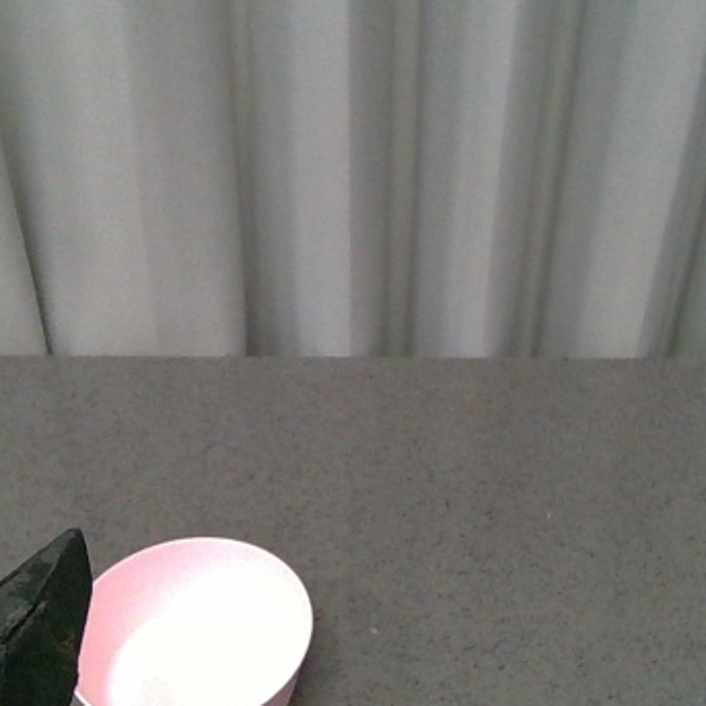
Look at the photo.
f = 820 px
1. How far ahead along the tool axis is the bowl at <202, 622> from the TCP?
It's 24.9 centimeters.
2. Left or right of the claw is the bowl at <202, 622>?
Left, as far as I can tell.
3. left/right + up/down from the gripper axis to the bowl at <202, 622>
It's 8.7 centimeters left and 28.4 centimeters down.
